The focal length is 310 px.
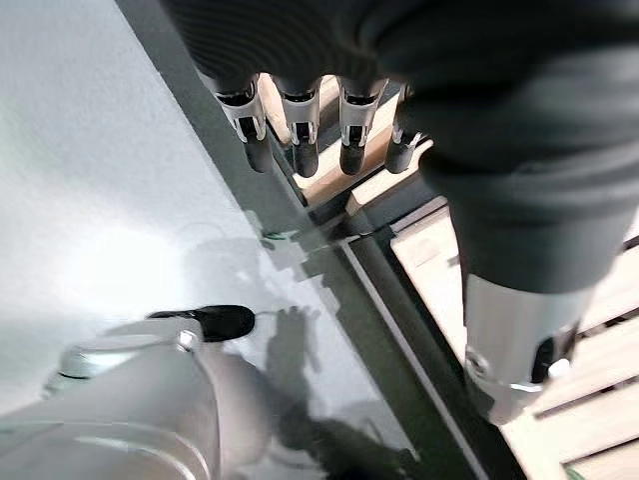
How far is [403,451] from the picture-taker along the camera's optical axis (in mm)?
649

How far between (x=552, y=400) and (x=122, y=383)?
0.446 meters

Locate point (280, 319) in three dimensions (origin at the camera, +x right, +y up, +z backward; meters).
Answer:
(-0.094, -0.121, -0.634)

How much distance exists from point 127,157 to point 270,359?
0.487m

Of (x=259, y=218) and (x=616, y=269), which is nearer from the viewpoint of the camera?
(x=616, y=269)

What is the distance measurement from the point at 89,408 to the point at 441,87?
0.822 ft

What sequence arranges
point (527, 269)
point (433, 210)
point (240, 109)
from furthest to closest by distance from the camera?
point (433, 210) > point (240, 109) > point (527, 269)

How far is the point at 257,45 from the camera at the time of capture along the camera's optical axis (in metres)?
0.070

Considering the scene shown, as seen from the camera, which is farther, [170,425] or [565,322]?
[170,425]

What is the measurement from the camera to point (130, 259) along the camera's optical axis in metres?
0.587

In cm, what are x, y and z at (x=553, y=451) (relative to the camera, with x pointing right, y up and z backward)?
(25.0, -21.0, -34.4)

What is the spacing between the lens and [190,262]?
2.002 feet

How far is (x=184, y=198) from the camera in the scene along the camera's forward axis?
2.067 feet

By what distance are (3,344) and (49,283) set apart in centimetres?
11.7

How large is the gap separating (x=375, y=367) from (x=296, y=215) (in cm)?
37.0

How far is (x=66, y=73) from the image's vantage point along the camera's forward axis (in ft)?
2.026

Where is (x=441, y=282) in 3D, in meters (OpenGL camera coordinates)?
(0.099, -0.019, -0.269)

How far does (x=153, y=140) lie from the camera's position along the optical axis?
637 mm

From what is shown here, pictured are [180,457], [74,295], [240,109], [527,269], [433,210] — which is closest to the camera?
[527,269]

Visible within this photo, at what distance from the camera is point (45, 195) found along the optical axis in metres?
0.570

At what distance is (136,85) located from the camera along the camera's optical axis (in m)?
0.651

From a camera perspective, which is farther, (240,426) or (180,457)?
(240,426)

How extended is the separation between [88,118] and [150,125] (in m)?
0.109
